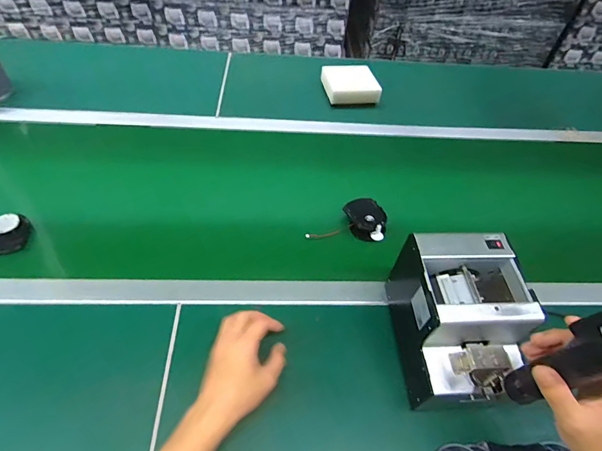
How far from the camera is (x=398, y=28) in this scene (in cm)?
213.5

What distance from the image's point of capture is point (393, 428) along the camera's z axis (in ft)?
1.508

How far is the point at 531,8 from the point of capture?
2208 millimetres

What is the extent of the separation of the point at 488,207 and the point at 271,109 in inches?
28.45

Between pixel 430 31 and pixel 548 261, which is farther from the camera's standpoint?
pixel 430 31

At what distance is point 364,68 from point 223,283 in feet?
2.282

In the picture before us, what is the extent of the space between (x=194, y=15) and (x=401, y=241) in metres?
1.656

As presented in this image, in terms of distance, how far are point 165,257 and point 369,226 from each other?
362mm

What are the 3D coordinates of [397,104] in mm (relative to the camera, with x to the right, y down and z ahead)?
(326, -413, 1281)

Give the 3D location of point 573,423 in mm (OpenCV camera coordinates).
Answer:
(237, 172, 328)

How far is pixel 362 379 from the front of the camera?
0.495 meters

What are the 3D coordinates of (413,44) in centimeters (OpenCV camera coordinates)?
(66.6, -107.0, 223.0)

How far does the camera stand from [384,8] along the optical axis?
2.053 m

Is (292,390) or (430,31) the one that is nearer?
(292,390)

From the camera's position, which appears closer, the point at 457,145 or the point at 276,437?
the point at 276,437

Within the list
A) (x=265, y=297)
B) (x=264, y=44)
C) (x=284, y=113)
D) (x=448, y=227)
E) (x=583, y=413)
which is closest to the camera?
(x=583, y=413)

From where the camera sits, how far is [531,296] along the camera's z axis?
43.7cm

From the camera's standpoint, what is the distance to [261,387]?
440 mm

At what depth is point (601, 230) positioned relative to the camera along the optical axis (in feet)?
3.253

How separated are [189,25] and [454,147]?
5.431 feet

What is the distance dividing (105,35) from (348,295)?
89.23 inches

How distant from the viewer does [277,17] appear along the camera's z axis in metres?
2.024

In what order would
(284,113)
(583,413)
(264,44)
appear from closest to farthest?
(583,413), (284,113), (264,44)
